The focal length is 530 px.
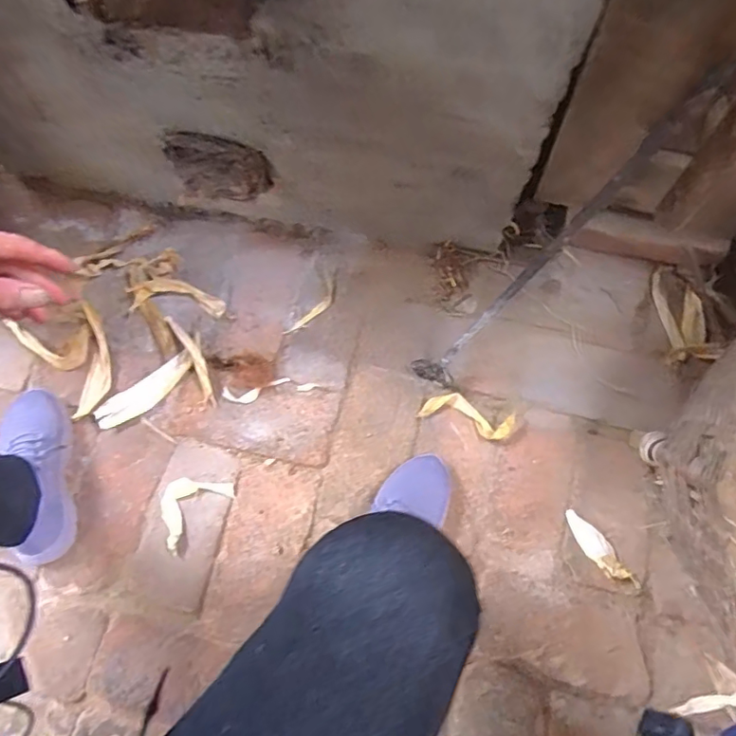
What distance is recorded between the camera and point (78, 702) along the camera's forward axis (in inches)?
27.55

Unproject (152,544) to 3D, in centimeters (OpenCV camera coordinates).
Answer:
(-30.2, 24.7, 74.7)

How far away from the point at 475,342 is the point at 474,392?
7.5 cm

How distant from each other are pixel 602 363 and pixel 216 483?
0.588 m

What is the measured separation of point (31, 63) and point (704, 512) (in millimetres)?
968

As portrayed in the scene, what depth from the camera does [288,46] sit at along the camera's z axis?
1.798 ft

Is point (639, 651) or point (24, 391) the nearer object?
point (639, 651)

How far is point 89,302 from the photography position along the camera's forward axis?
0.847 meters

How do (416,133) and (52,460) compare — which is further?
(52,460)

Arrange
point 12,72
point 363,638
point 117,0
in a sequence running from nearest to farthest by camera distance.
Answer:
point 363,638 < point 117,0 < point 12,72

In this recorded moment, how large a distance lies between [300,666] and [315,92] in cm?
57.2

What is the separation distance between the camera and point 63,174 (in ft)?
2.894

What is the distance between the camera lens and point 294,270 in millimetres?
854

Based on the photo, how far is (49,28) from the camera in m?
0.607

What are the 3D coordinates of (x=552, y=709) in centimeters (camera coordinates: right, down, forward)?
(23.6, 43.7, 68.2)

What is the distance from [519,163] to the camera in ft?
2.054

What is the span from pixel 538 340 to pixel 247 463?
0.469m

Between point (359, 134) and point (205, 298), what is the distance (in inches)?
13.93

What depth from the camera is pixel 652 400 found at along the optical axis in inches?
30.28

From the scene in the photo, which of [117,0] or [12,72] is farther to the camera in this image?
[12,72]

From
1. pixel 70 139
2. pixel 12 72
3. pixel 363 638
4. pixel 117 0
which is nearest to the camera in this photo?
pixel 363 638

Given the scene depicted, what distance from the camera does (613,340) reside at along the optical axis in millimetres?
813

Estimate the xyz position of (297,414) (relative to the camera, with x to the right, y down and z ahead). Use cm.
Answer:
(-10.5, 6.8, 79.2)
